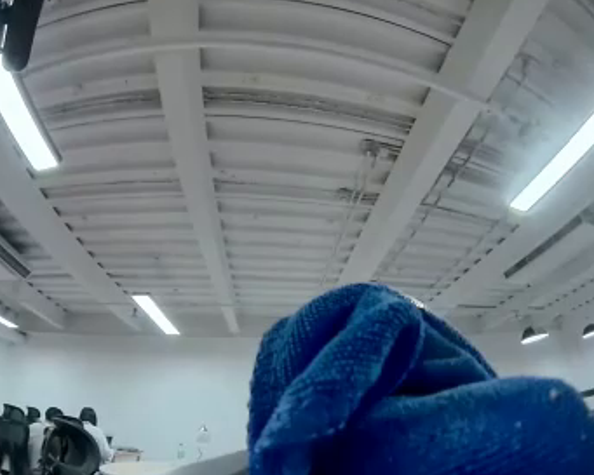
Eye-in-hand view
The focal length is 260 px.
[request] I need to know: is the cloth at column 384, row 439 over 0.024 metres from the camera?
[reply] yes
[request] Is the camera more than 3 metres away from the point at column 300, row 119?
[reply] no
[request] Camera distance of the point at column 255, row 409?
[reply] The depth is 0.07 metres.
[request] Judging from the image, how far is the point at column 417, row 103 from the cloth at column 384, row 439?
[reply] I get 1.99 metres.
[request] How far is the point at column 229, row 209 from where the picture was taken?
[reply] It's 2.35 metres away.
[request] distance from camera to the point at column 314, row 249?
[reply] The camera is 2.84 metres from the point at column 314, row 249.
